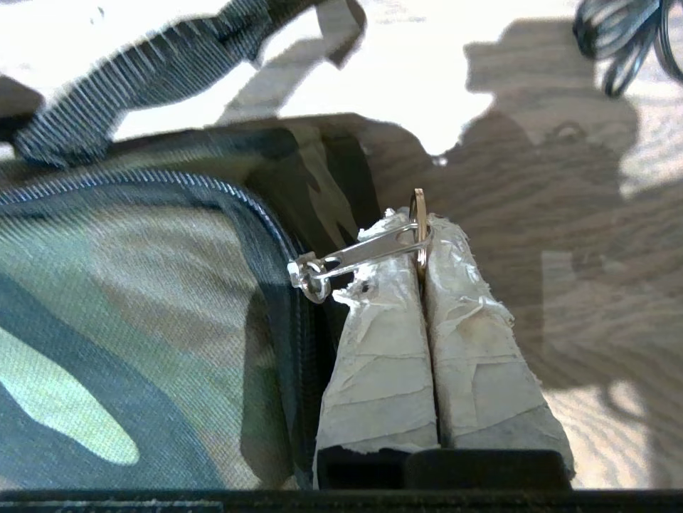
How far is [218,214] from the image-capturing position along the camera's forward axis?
0.128 metres

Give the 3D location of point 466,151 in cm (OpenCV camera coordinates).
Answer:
(7.1, -5.9, 25.4)

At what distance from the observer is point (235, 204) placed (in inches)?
5.01

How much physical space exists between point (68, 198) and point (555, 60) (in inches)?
8.98

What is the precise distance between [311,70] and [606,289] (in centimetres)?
21.6

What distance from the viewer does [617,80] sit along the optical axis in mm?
225

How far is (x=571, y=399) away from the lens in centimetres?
29.2

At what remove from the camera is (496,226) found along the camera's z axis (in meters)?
0.265

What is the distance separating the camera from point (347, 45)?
25.0 centimetres

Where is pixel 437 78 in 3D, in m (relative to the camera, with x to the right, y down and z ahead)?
(0.053, -0.097, 0.245)

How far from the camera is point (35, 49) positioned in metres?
0.306

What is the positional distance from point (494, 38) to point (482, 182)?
0.248 feet

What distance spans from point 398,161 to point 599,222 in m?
0.121

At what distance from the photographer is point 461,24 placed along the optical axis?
9.18 inches

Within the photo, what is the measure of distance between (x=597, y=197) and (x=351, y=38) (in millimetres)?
162

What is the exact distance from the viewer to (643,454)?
29.6 cm

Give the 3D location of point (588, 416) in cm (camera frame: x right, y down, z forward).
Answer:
(16.7, 10.8, 29.4)

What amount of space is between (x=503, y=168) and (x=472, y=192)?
0.022m
